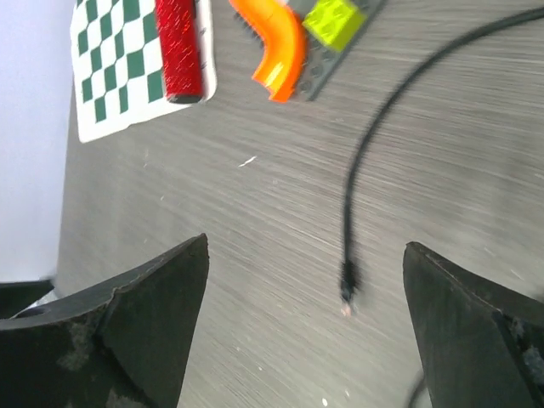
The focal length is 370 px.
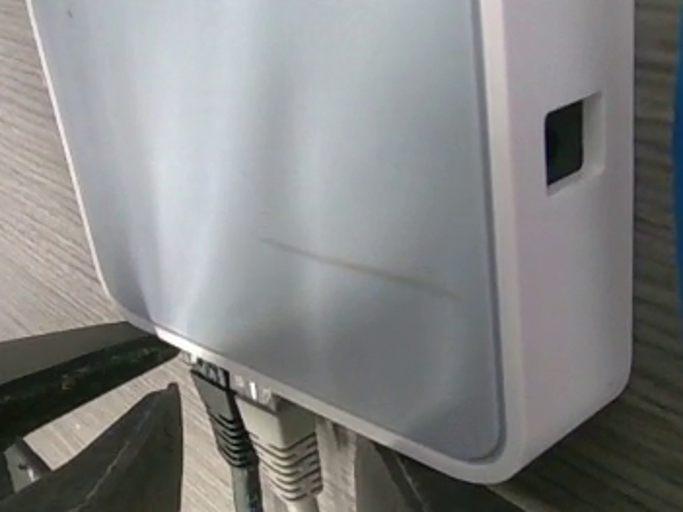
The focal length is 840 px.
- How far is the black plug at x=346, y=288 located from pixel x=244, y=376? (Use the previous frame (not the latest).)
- 19cm.
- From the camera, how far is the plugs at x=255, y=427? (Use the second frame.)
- 16cm.
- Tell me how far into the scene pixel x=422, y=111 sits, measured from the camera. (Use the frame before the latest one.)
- 26cm.
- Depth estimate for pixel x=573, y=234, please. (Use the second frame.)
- 9cm.
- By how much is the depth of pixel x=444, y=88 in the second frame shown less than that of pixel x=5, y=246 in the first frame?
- 63cm.
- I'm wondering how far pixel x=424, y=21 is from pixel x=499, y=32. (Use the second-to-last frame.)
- 5cm.
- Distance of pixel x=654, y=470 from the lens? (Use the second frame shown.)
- 11cm.
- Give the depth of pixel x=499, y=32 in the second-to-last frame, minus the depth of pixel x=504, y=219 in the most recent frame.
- 13cm.
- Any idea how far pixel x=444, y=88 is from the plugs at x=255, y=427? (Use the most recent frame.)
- 9cm.
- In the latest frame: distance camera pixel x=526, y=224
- 9cm.
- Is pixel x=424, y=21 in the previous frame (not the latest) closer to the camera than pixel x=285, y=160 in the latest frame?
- No.
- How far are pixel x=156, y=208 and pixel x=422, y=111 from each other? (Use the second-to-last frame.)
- 35cm.
